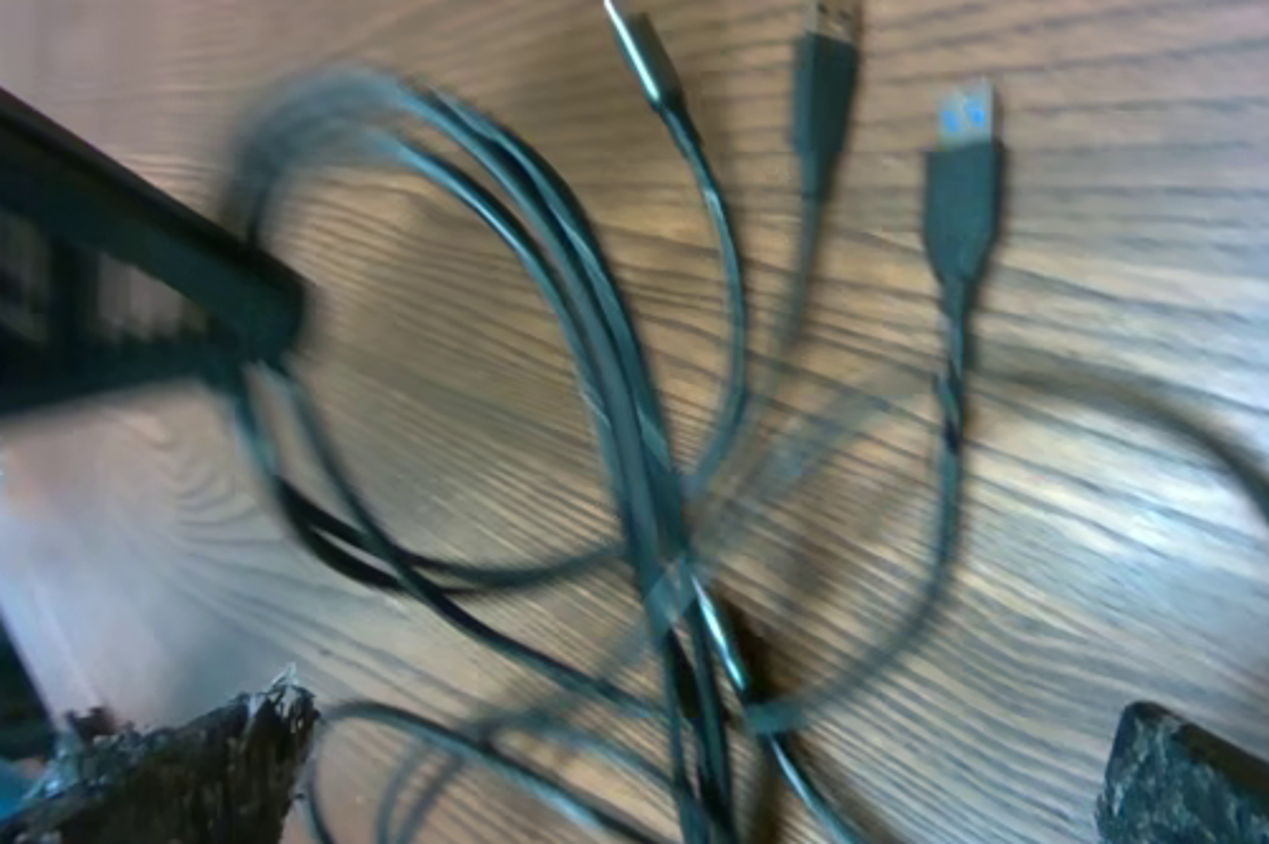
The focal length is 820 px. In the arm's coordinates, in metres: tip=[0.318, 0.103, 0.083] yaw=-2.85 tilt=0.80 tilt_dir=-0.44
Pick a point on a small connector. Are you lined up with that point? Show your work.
Small connector: pixel (964, 162)
Spot straight below the gripper: (993, 635)
Offset right in the image: about -0.004 m
Offset up in the image: about 0.101 m
Image right, in the arm's axes = (cos(yaw), sin(yaw)) = (cos(-2.85), sin(-2.85)) = (-0.958, -0.287)
Image up, in the arm's axes = (-sin(yaw), cos(yaw)) = (0.287, -0.958)
Move = offset right * image right + offset up * image up = -0.004 * (-0.958, -0.287) + 0.101 * (0.287, -0.958) = (0.033, -0.096) m
Goal = tip + move = (0.318, 0.103) + (0.033, -0.096) = (0.351, 0.007) m
Distance to move = sqrt(0.033^2 + (-0.096)^2) = 0.102 m
Lined up (within 0.02 m)? 0.102 >= 0.02, so no
